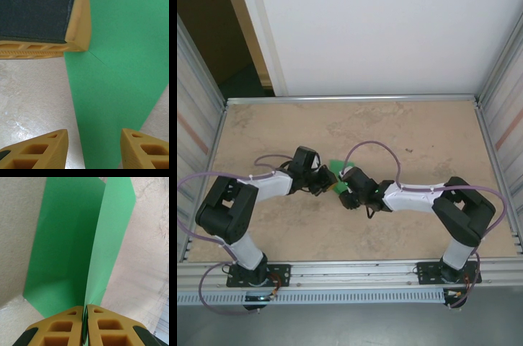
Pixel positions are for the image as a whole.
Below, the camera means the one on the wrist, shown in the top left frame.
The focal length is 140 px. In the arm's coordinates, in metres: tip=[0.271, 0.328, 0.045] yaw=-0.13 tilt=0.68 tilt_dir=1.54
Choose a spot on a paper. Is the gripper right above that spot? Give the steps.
Paper: at (133, 53)
Spot straight below the gripper: (97, 130)
Error right in the picture ≈ 0.034 m
Error up in the picture ≈ 0.069 m
Picture right, in the arm's axes = (cos(yaw), sin(yaw)) = (cos(-0.13), sin(-0.13)) = (0.992, -0.130)
Picture up, in the arm's axes = (-sin(yaw), cos(yaw)) = (0.130, 0.992)
Move = error right × picture right + error up × picture up = 0.034 × (0.992, -0.130) + 0.069 × (0.130, 0.992) = (0.043, 0.064) m
Goal = tip + move = (0.271, 0.328) + (0.043, 0.064) = (0.314, 0.392) m
Length of the move = √(0.043² + 0.064²) = 0.077 m
Lined up (within 0.02 m)? 0.077 ≥ 0.02, so no
